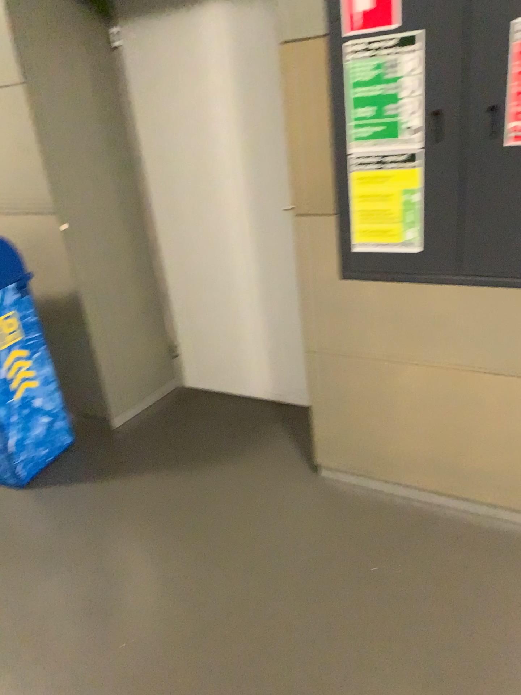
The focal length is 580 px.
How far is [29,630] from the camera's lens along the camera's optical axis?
1814 mm

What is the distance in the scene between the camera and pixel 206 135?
254 centimetres

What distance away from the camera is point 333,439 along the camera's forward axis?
2258 mm

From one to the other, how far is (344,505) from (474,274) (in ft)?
3.25

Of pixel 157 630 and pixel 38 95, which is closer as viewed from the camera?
pixel 157 630

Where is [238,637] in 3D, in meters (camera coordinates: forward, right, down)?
(1.70, -0.06, 0.88)

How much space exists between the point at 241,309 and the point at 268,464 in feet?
2.59

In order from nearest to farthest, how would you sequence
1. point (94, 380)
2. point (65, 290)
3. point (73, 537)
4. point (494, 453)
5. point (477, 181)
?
point (477, 181), point (494, 453), point (73, 537), point (65, 290), point (94, 380)

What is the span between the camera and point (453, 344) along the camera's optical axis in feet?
6.04

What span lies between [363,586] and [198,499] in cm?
77

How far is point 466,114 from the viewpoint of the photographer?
5.09 ft

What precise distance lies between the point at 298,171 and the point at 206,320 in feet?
3.72

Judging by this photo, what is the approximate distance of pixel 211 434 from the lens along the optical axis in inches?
108

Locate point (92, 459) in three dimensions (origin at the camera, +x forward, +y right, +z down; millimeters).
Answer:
(2652, -769, 547)

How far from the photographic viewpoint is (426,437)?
6.70 ft

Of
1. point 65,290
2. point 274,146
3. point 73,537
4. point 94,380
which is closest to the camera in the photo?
point 73,537

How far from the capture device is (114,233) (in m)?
2.66

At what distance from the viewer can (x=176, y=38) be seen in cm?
242

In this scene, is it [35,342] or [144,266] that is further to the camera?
[144,266]

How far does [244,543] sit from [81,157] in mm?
1696

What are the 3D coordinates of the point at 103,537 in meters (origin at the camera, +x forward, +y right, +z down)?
(2.16, -0.59, 0.74)

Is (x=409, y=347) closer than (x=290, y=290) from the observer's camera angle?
Yes

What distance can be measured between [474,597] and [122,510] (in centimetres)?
132
